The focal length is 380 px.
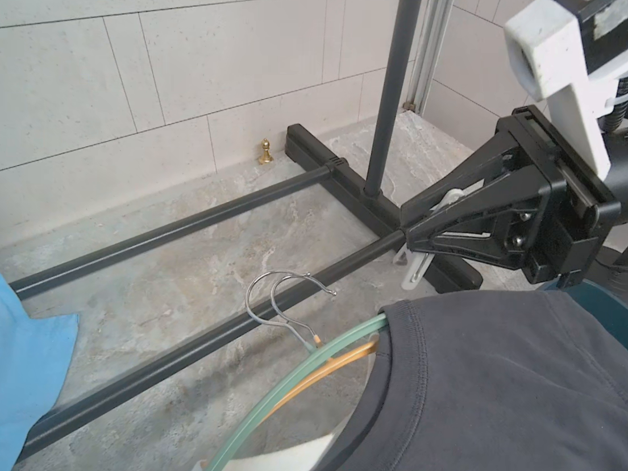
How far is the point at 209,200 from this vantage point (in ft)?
1.82

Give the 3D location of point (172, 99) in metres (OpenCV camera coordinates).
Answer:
(-0.175, -0.157, 0.532)

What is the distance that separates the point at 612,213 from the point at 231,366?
0.33 meters

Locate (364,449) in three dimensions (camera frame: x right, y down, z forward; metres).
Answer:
(0.029, 0.115, 0.205)

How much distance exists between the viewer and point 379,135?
0.47m

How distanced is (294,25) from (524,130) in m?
0.42

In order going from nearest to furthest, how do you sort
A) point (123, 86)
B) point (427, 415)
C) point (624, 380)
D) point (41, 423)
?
1. point (427, 415)
2. point (624, 380)
3. point (41, 423)
4. point (123, 86)

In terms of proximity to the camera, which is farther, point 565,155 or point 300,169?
point 300,169

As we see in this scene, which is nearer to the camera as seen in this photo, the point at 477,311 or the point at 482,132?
the point at 477,311

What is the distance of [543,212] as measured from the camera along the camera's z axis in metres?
0.22

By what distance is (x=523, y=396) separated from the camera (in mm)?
228

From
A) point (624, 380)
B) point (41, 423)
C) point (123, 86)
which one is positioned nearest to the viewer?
point (624, 380)

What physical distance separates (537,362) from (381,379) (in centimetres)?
11.5

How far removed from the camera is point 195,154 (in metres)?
0.59

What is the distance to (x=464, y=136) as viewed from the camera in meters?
0.77

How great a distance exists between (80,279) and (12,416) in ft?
0.50

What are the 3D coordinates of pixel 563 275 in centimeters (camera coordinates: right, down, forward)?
(16.5, 2.5, 23.3)

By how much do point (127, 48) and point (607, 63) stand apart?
466mm

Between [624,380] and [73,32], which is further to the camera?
[73,32]

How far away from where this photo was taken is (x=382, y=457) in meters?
0.20

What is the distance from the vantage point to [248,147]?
2.091 ft

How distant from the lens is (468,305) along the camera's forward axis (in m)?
0.28

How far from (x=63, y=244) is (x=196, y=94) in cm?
23.7
